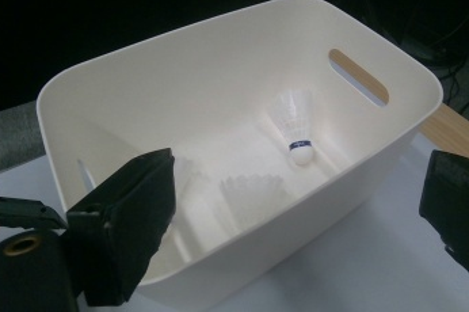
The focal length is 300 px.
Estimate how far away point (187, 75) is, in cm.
28.4
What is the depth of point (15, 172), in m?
0.332
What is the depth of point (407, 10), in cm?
122.9
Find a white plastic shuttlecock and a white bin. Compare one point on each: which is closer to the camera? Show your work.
White plastic shuttlecock: pixel (290, 107), depth ≈ 33.4 cm
White bin: pixel (178, 92), depth ≈ 29.1 cm
Depths: 29.1 < 33.4
Closer to the camera: white bin
